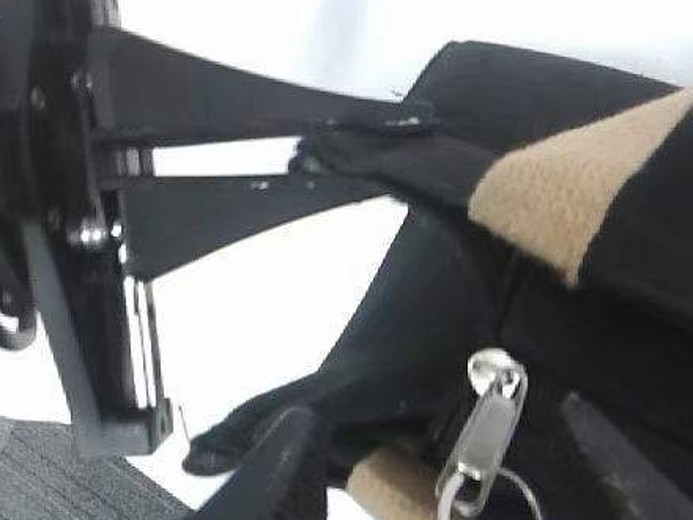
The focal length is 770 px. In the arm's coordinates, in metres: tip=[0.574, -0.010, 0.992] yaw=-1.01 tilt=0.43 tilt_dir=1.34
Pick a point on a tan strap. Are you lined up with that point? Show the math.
Tan strap: pixel (545, 196)
Spot straight below the gripper: (476, 426)
Error right in the picture ≈ 0.010 m
Error up in the picture ≈ 0.044 m
Picture right, in the arm's axes = (cos(yaw), sin(yaw)) = (cos(-1.01), sin(-1.01)) = (0.532, -0.847)
Picture up, in the arm's axes = (-sin(yaw), cos(yaw)) = (0.847, 0.532)
Move = error right × picture right + error up × picture up = 0.010 × (0.532, -0.847) + 0.044 × (0.847, 0.532) = (0.043, 0.015) m
Target = tip + move = (0.574, -0.010) + (0.043, 0.015) = (0.617, 0.005) m
Distance to move = √(0.043² + 0.015²) = 0.046 m
Lined up (within 0.02 m)? 0.046 ≥ 0.02, so no
